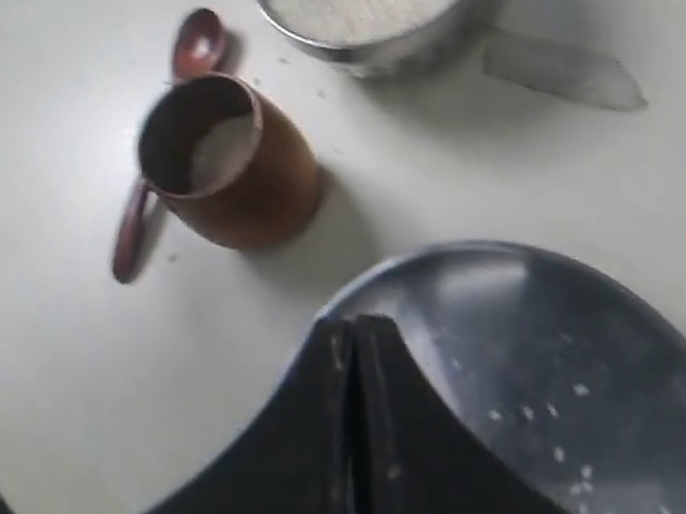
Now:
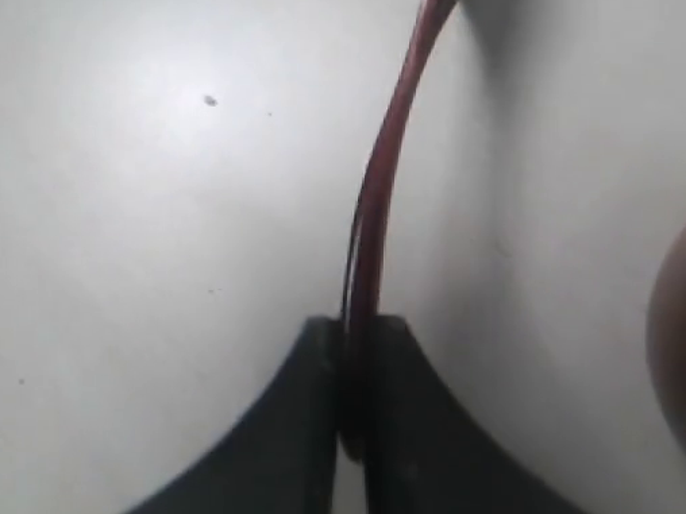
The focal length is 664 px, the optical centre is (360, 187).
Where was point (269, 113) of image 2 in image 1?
[81, 139]
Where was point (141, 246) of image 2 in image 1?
[21, 206]
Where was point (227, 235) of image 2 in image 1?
[59, 195]
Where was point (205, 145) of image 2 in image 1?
[52, 157]
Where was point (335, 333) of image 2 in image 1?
on the gripper
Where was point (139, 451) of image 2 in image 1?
[17, 291]
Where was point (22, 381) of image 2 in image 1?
out of view
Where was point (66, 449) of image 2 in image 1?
out of view
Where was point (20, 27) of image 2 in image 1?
out of view
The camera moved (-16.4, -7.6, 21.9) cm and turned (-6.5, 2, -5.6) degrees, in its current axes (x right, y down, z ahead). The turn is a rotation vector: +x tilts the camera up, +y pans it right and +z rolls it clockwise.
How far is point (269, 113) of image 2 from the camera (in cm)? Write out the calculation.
In image 1: (81, 139)
Lens distortion: small
Without the rotation = (81, 139) rotated by (6.5, -2, 5.6) degrees = (58, 32)
Disparity in x = 58 - 269 = -211 px
Pixels from centre = 58 - 360 = -302 px
Depth = (focal length × move right - pixels from centre × move ahead) / disparity = (664 × (-16.4) - (-302) × 21.9) / (-211) = (-10889.6 - (-6613.8)) / (-211) = -4275.8 / (-211) = 20.3 cm
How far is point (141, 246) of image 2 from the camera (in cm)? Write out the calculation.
In image 1: (21, 206)
Lens distortion: small
Without the rotation = (21, 206) rotated by (6.5, -2, 5.6) degrees = (-7, 95)
Disparity in y = 95 - 246 = -151 px
Pixels from centre = 95 - 187 = -92 px
Depth = (focal length × move down - pixels from centre × move ahead) / disparity = (664 × (-7.6) - (-92) × 21.9) / (-151) = (-5046.4 - (-2014.8)) / (-151) = -3031.6 / (-151) = 20.1 cm
